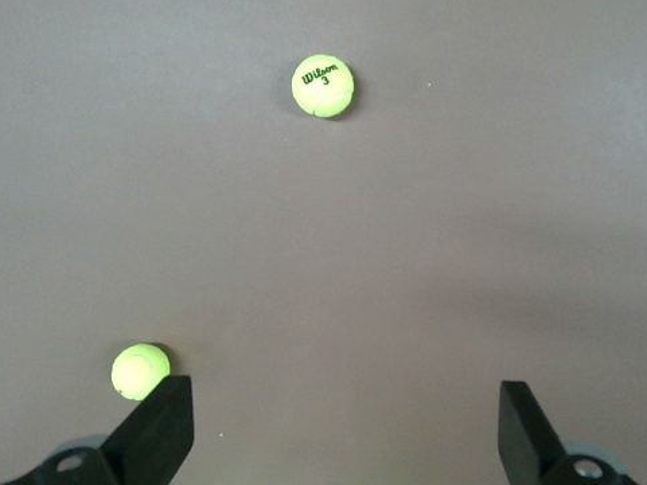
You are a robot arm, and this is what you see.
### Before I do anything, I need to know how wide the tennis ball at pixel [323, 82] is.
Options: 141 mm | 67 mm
67 mm

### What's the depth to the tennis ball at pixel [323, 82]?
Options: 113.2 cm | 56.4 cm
56.4 cm

